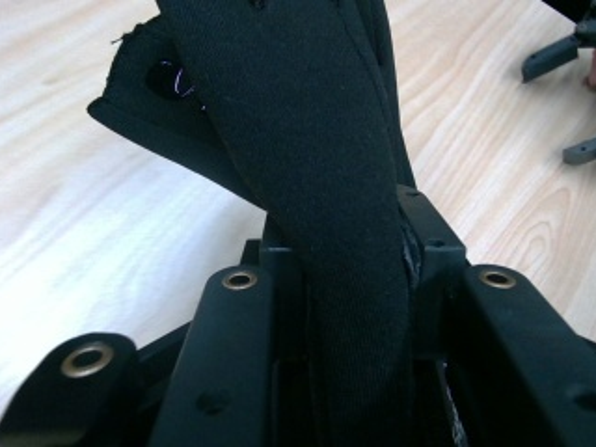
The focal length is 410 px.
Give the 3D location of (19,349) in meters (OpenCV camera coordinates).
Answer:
(-0.132, 0.060, 0.196)

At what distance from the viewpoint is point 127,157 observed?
0.807 feet

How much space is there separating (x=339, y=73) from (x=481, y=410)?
0.07m

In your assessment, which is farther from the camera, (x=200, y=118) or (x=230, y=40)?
(x=200, y=118)

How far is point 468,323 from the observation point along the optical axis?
72 millimetres

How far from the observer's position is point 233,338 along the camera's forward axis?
6.2 cm

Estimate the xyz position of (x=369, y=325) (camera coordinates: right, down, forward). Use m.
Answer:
(0.014, 0.020, 0.080)

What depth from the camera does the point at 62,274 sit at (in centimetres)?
21.3

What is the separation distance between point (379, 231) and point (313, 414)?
0.04 meters

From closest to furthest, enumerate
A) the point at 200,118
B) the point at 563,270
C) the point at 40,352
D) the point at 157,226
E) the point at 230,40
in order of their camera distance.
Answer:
the point at 230,40, the point at 200,118, the point at 40,352, the point at 157,226, the point at 563,270

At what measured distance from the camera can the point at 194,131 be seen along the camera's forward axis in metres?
0.10

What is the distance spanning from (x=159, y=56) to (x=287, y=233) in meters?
0.06

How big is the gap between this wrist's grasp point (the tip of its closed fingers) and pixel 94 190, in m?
0.18

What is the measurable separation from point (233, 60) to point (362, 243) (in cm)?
4.2

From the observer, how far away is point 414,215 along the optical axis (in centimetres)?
9.4

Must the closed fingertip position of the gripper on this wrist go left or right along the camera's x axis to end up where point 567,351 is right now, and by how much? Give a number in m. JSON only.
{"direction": "right", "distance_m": 0.023}

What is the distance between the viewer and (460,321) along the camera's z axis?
3.02 inches

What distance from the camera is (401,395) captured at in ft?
0.27

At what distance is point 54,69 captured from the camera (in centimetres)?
26.6

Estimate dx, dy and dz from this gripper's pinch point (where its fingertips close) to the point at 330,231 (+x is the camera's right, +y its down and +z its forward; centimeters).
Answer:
(-0.9, 0.0, -3.2)

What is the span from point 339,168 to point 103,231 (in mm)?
187

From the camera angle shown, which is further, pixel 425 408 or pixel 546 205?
pixel 546 205

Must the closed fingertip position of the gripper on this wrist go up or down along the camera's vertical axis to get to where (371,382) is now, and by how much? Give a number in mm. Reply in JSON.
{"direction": "down", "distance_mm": 30}

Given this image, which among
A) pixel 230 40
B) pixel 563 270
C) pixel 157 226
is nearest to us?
pixel 230 40

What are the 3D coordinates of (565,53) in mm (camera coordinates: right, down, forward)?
(202, -129, 294)

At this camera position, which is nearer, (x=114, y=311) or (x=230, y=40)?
(x=230, y=40)

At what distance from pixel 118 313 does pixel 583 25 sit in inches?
14.35
